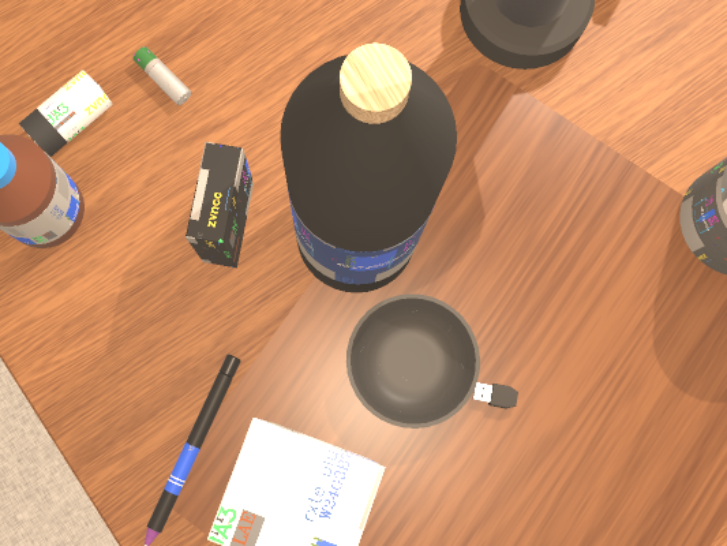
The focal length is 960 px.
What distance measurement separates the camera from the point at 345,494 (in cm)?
48.0

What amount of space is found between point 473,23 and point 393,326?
9.05 inches

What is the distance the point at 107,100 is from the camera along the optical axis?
69.0 centimetres

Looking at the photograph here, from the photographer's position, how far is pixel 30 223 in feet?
2.049

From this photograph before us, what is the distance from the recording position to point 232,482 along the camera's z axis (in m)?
0.479

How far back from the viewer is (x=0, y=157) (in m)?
0.577

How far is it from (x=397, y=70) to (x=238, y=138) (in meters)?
0.334

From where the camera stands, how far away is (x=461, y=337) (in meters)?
0.676

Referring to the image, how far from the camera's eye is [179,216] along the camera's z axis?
2.299 feet

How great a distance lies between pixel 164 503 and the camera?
0.655m

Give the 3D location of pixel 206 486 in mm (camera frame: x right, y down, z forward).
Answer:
(-110, 149, 668)

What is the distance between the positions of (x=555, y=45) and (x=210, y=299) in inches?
12.26

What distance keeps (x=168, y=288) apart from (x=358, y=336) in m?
0.144

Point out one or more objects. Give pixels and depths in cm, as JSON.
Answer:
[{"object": "battery", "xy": [161, 75], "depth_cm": 70.4}, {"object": "box", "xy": [296, 503], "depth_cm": 47.9}, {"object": "plug", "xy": [495, 395], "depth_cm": 67.7}, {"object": "bowl", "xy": [412, 361], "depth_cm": 68.4}]

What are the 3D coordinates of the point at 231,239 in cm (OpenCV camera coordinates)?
(-8.9, -2.2, 63.8)
